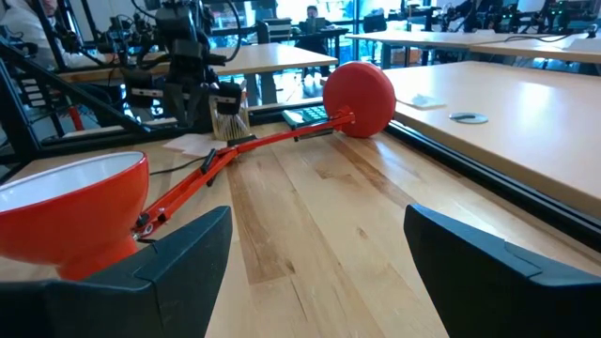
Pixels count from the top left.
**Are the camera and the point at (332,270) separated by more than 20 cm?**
yes

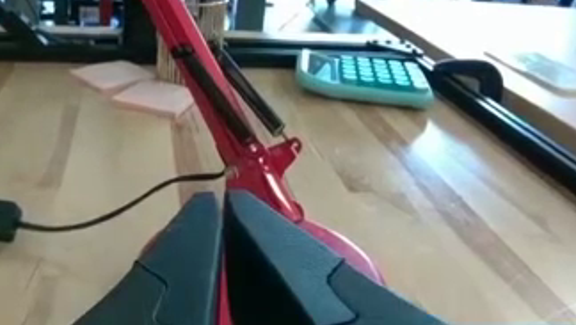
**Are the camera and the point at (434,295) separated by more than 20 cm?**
yes

